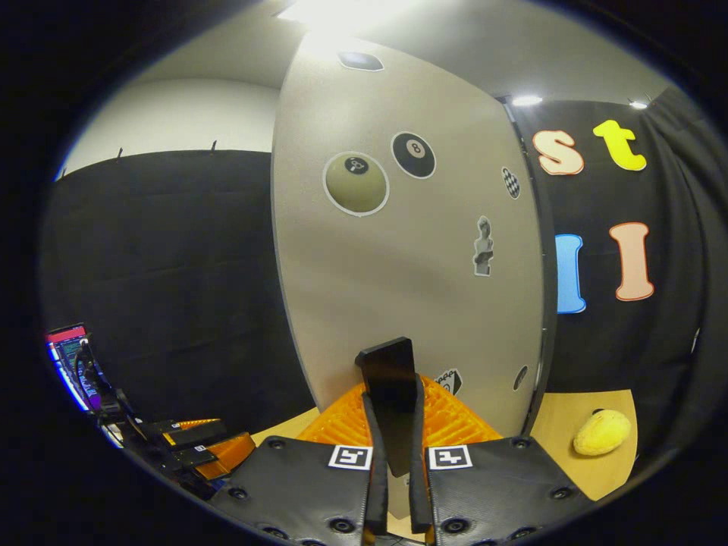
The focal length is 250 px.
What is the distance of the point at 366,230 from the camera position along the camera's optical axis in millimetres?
134

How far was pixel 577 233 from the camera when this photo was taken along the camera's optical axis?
548 mm

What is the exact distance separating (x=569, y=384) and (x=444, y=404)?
89.8cm

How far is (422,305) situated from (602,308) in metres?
0.81

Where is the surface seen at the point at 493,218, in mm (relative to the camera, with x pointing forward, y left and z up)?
(199, -120, 60)

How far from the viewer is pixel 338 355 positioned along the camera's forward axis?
0.12 metres

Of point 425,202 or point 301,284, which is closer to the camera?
point 301,284

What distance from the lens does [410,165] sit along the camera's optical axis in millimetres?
147

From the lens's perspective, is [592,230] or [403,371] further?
[592,230]

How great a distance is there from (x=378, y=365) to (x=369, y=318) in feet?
0.10

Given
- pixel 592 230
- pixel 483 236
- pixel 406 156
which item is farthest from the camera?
pixel 592 230

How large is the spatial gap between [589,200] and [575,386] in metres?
0.76

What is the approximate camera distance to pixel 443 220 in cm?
16.3

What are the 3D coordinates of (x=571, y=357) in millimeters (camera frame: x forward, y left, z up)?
(551, -697, -332)

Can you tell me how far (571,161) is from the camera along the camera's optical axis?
1.734ft

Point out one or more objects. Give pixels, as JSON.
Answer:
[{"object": "yellow fruit", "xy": [600, 432]}, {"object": "lit screen", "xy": [67, 349]}]

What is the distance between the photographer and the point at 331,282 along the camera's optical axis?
123mm

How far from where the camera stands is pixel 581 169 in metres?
0.51
